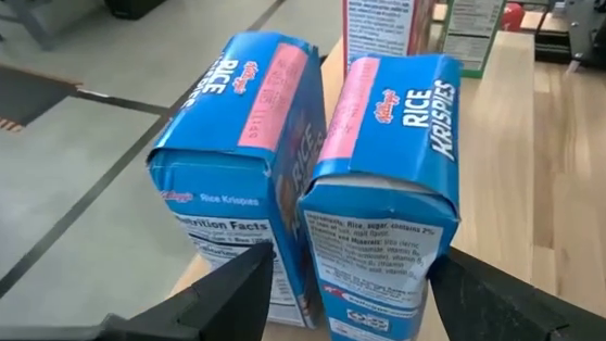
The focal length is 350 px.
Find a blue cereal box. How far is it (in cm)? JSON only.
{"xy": [380, 200], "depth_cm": 8.7}
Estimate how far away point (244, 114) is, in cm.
10.7
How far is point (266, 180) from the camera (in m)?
0.10
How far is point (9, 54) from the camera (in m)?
2.49
